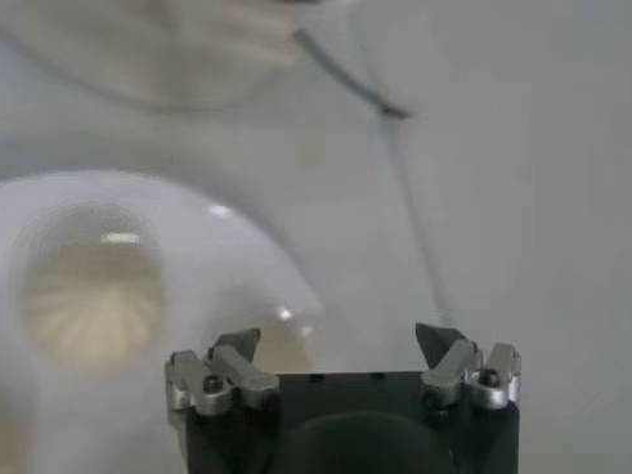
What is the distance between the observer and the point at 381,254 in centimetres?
47.9

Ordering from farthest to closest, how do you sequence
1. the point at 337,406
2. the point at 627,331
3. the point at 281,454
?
the point at 627,331 > the point at 337,406 > the point at 281,454

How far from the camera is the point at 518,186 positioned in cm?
44.7

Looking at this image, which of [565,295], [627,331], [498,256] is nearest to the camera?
[627,331]

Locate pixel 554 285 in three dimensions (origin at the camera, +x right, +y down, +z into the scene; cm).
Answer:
(24.4, 4.9, 42.5)

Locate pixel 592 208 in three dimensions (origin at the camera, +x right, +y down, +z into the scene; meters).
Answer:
(0.264, -0.028, 0.395)

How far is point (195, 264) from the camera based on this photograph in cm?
32.9

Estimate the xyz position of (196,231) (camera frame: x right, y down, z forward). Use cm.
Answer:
(-9.2, -0.4, 33.1)

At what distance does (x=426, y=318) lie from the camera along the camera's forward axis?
48.6 centimetres

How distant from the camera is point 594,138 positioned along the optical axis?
39.0 centimetres

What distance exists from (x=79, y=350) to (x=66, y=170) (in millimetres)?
129

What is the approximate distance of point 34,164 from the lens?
295 millimetres

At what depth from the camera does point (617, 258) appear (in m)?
0.38

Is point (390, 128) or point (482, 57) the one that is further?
point (390, 128)

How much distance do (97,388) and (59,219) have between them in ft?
0.36

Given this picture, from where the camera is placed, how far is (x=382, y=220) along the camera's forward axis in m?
0.50

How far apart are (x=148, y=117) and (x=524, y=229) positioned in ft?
1.26

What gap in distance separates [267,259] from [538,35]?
353mm

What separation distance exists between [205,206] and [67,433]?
0.17 metres

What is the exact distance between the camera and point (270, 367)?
340 mm

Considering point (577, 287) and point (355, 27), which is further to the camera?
point (355, 27)

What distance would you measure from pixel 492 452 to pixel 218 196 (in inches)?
11.91

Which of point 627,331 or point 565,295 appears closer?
point 627,331
